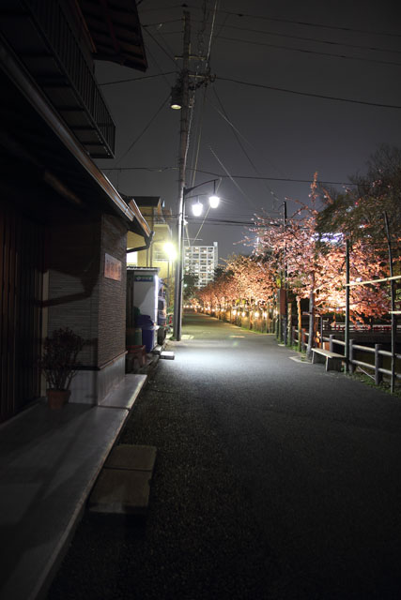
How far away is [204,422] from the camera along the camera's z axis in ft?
18.9

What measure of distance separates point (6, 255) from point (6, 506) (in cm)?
301

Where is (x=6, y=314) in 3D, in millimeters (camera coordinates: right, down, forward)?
(-2542, 190, 4625)

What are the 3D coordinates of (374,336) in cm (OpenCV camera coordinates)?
(1179, 245, 2402)

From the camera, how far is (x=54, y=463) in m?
3.61

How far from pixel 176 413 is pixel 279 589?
160 inches

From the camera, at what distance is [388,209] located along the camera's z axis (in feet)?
36.6

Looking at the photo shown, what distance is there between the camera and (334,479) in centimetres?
380

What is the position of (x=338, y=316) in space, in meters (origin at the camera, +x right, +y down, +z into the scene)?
(11.86, 1.41, 30.39)

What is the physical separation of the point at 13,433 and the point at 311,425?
4.30 metres

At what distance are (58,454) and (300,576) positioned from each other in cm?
264

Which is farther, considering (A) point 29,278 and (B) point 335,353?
(B) point 335,353

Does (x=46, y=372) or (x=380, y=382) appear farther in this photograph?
(x=380, y=382)

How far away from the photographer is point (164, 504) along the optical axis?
129 inches

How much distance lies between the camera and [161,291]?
55.4ft

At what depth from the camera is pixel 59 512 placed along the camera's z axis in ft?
9.22

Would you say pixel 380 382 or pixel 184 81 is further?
pixel 184 81

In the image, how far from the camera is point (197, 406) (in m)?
6.74

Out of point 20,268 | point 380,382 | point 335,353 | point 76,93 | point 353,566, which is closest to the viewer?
point 353,566

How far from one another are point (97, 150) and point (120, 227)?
2.57 m

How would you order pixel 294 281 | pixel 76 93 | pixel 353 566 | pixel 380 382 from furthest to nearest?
pixel 294 281
pixel 380 382
pixel 76 93
pixel 353 566

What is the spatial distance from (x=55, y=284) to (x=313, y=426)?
475 cm

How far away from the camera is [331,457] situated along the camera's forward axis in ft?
14.4
